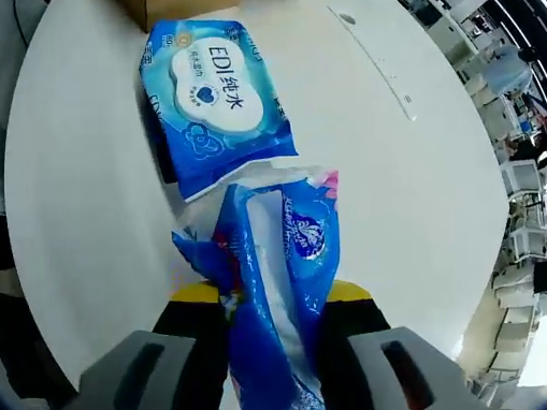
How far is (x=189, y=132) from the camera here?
0.153 meters

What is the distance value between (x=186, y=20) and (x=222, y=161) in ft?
0.516

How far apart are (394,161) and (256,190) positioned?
0.261m

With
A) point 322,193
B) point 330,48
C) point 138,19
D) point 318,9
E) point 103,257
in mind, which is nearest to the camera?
point 322,193

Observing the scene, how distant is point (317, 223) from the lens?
9.0 centimetres

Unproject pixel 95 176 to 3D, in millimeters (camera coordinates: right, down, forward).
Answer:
(-156, -21, 153)

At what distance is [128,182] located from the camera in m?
0.164

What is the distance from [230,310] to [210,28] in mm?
247

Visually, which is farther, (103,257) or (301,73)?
(301,73)

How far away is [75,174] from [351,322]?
228mm

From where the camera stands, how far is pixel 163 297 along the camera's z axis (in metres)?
0.159

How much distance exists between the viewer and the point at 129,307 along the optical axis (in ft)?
0.480

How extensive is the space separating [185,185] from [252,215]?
8.5 centimetres

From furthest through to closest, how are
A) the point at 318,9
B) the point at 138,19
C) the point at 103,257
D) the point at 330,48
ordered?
the point at 318,9
the point at 330,48
the point at 138,19
the point at 103,257

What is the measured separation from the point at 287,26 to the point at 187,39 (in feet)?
0.595

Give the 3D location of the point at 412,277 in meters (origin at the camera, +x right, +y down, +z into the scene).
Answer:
(0.185, 0.102, 0.253)

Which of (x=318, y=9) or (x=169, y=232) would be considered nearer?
(x=169, y=232)

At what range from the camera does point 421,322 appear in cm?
25.0

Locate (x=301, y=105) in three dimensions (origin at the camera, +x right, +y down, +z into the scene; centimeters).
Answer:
(3.2, -11.2, 23.8)

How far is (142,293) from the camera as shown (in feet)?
0.502

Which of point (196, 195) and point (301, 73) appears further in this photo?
point (301, 73)

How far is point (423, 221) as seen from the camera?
0.914ft

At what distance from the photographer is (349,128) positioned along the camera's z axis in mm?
257
